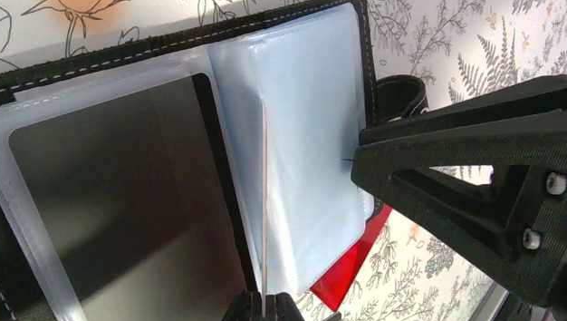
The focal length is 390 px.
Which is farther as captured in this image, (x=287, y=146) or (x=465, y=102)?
(x=465, y=102)

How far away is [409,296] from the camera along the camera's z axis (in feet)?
0.826

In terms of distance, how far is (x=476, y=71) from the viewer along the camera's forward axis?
0.270m

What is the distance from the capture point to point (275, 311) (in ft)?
0.259

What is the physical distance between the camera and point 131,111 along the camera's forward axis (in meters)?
0.096

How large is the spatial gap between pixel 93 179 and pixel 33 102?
2.2cm

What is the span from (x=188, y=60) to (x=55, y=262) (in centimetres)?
6.2

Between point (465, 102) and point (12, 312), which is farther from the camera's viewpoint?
point (465, 102)

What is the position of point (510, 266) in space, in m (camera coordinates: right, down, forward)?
(0.076, 0.036, 0.136)

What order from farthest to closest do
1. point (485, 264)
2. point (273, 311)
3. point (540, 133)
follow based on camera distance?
point (485, 264) → point (540, 133) → point (273, 311)

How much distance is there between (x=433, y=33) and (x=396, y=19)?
3.9 cm

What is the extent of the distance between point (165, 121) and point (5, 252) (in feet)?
0.158

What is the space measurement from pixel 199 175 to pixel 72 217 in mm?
37

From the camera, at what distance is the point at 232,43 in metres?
0.114

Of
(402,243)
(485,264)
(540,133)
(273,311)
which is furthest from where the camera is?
(402,243)

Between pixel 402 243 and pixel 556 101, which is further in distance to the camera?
pixel 402 243

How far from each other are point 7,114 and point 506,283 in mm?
156

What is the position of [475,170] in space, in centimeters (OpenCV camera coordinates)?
(14.0, 0.7, 29.6)

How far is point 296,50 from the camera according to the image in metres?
0.128

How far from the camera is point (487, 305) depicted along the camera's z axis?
0.375m

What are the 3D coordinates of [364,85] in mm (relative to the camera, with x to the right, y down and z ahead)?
(33, -31, 165)

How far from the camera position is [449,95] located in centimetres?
24.6

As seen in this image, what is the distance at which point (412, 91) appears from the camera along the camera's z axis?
180 mm
